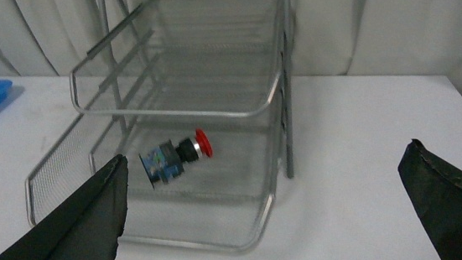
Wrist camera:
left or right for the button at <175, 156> left
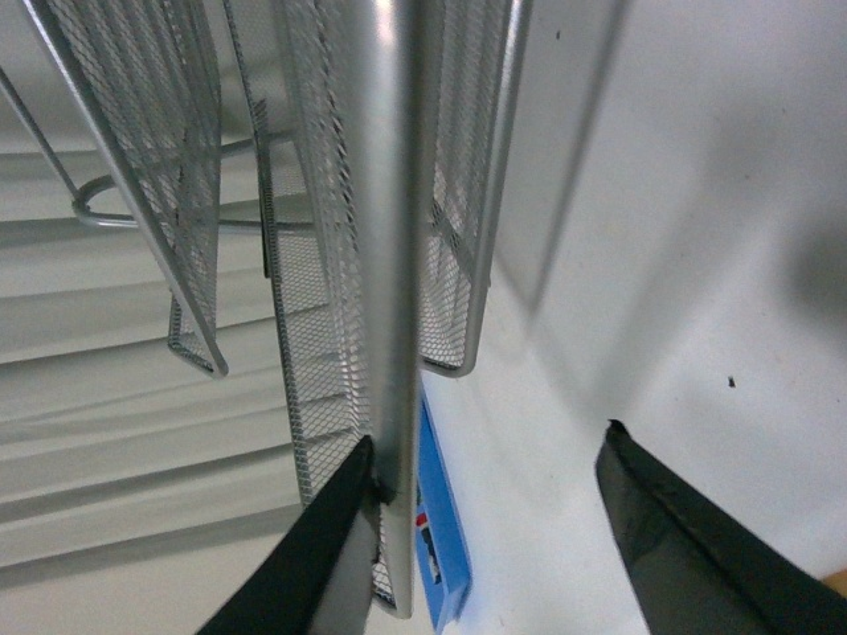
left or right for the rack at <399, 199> left
